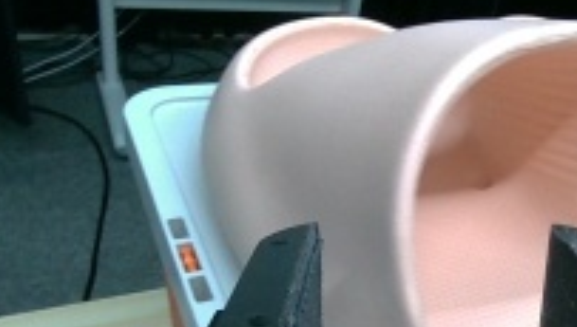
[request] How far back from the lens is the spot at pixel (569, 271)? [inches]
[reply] Approximately 3 in.
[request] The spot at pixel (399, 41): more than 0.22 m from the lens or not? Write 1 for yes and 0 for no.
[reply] 0
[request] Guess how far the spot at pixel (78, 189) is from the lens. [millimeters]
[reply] Approximately 1579 mm.
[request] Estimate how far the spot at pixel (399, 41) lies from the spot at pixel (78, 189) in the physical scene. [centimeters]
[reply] Approximately 152 cm.
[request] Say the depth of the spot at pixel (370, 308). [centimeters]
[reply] Approximately 12 cm.
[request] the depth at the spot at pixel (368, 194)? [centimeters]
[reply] Approximately 12 cm.
